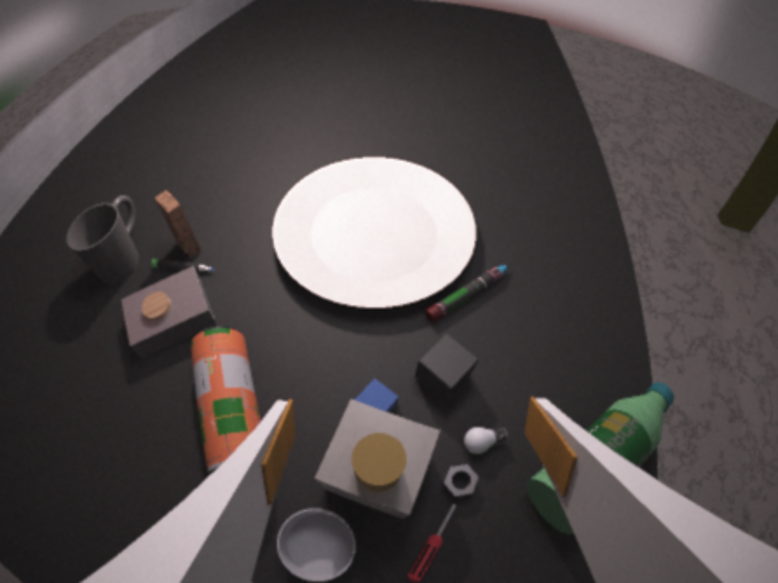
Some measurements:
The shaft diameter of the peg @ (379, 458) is 3 cm.
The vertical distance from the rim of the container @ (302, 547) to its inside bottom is 3 cm.
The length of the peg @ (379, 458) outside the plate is 4 cm.
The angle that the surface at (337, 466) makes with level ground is 0°.
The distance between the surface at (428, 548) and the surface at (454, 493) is 5 cm.
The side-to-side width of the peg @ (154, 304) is 3 cm.
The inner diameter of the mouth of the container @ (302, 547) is 6 cm.
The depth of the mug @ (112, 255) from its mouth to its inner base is 7 cm.
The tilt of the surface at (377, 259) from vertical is 90°.
